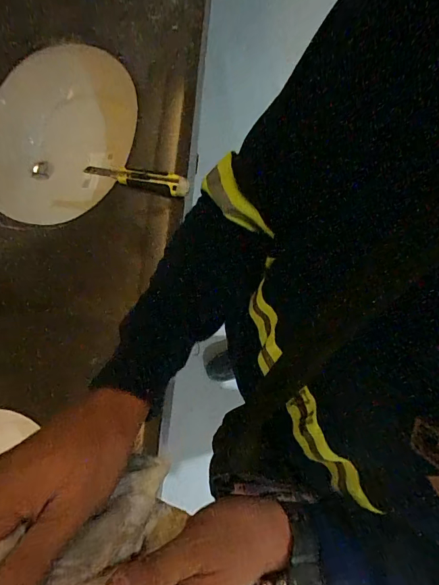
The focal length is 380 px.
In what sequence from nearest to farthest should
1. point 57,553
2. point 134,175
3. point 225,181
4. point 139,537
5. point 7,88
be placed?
point 57,553 → point 139,537 → point 225,181 → point 134,175 → point 7,88

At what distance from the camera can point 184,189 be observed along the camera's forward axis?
2.434 feet

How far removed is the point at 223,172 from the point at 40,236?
1.736 feet

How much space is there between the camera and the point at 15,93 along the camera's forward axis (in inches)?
35.65

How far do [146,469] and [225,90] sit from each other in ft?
2.700

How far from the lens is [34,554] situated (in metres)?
0.219

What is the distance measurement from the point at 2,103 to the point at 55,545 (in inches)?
37.60

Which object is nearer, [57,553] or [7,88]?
[57,553]

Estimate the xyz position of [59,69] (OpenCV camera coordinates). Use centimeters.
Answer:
(-37.6, -52.5, 89.7)

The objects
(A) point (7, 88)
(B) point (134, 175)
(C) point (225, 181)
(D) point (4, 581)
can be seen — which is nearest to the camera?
(D) point (4, 581)

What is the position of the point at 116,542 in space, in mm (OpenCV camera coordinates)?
(-66, 160, 244)

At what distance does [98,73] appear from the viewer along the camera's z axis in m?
0.963

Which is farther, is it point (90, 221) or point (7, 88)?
point (7, 88)

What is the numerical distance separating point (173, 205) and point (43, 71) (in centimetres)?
48.3

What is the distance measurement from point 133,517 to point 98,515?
0.023 metres

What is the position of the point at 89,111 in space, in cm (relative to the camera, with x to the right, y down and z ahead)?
(-36.0, -50.1, 105.7)

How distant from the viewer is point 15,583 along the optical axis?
0.674ft

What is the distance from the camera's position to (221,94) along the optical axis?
86.2 centimetres

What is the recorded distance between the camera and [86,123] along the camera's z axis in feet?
3.577

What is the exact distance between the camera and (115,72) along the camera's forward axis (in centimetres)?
98.0

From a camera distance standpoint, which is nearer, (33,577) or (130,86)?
(33,577)

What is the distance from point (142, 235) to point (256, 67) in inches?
19.09

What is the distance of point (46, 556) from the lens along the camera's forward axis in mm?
221
